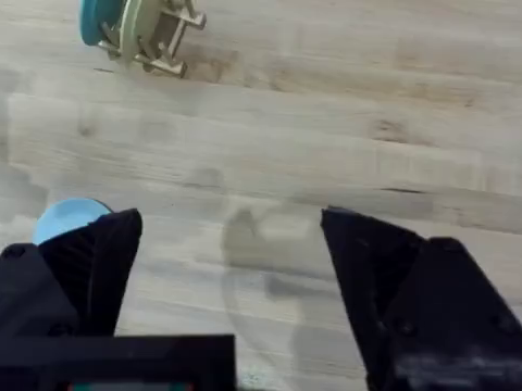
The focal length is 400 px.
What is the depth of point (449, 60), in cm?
49.2
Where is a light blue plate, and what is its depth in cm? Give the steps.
Pixel: (75, 212)
Opposite edges: (35, 228), (100, 202)
Apparent span = sqrt((100 - 35)^2 + (228 - 202)^2) = 70 px
Real span: about 9.0 cm
Depth = focal length * real span / apparent span = 400 * 9.0 / 70 = 51.4 cm
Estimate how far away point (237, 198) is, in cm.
49.8
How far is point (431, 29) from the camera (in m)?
0.496
